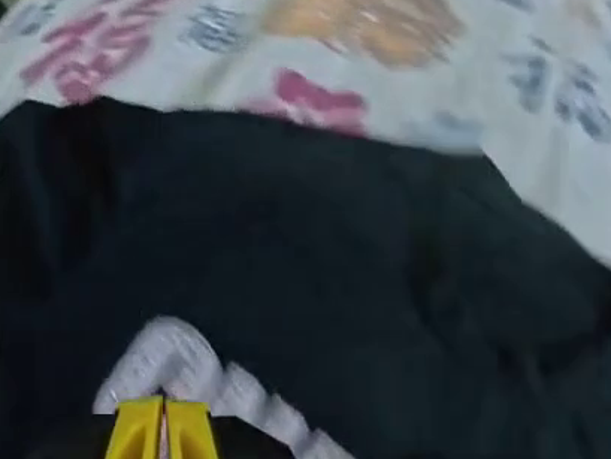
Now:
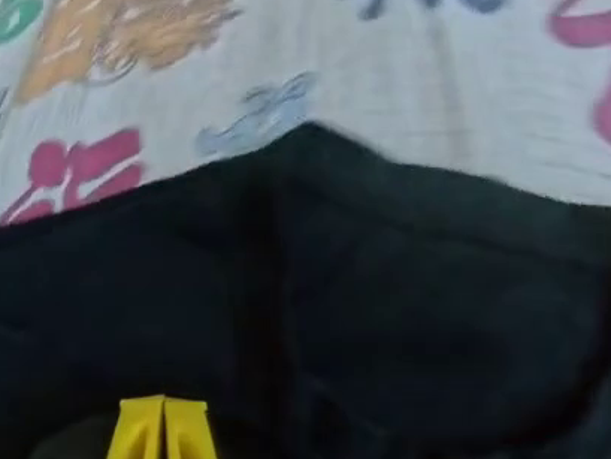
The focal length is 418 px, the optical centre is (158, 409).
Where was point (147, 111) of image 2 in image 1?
[371, 88]
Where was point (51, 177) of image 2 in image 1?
[290, 96]
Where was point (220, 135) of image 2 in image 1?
[419, 130]
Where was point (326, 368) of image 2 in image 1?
[451, 279]
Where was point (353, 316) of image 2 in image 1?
[472, 258]
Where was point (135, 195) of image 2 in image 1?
[358, 138]
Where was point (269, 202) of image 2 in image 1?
[444, 181]
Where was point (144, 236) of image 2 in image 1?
[358, 165]
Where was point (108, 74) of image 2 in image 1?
[345, 48]
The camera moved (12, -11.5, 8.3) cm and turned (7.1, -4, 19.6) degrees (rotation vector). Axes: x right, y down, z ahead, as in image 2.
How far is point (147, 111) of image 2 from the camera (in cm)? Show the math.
In image 1: (371, 88)
Lens distortion: too large to triangulate
Estimated depth: about 22.6 cm
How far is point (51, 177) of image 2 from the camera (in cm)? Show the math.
In image 1: (290, 96)
Lens distortion: too large to triangulate
Estimated depth: about 25.3 cm
